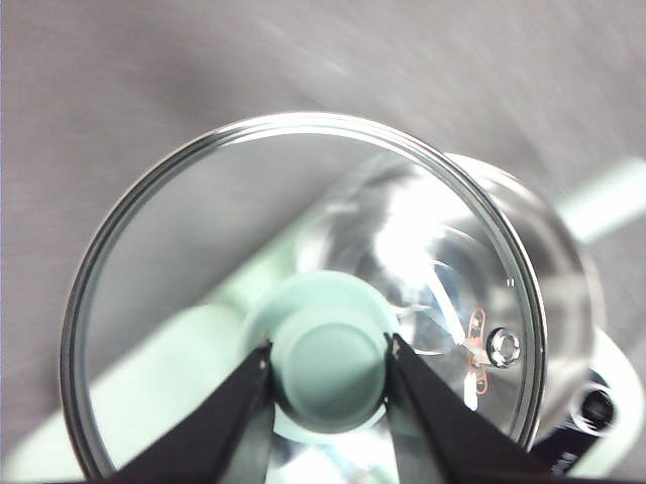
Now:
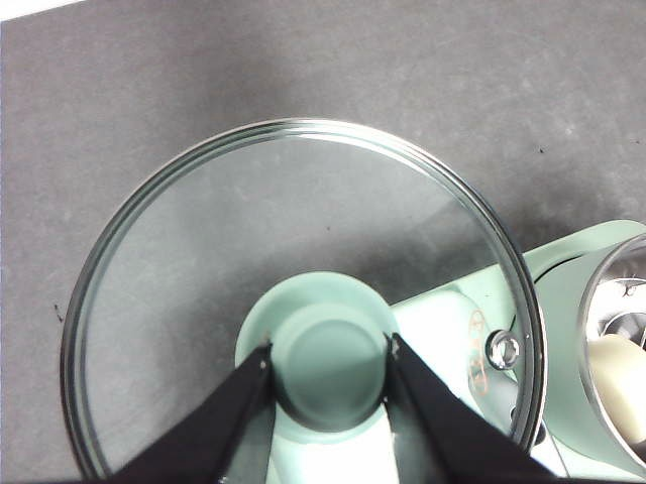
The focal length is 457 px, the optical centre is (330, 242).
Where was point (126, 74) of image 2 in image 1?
out of view
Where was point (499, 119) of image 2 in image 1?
[263, 83]
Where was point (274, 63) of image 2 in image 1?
out of view
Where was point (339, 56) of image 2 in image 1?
[66, 70]
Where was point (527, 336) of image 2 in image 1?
moved
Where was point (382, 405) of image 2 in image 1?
moved
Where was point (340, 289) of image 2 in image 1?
moved
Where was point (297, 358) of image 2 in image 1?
moved
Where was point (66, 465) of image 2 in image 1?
out of view
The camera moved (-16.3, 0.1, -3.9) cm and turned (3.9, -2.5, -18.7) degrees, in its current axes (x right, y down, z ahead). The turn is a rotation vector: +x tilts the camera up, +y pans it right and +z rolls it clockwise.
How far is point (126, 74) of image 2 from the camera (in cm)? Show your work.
Match in image 1: out of view, so can't triangulate
Depth ≈ 42.8 cm
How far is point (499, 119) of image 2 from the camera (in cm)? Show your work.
Match in image 1: (263, 83)
Lens distortion: small
Without the rotation = (263, 83) rotated by (-3.9, 2.5, 18.7) degrees = (332, 108)
Parallax in x = 332 − 499 = -167 px
Pixels from centre = 332 − 330 = 2 px
Depth = (focal length × move right − pixels from centre × move ahead) ÷ parallax = (457 × (-16.3) − 2 × (-3.9)) ÷ (-167) = (-7449.1 − (-7.8)) ÷ (-167) = -7441.3 ÷ (-167) = 44.6 cm
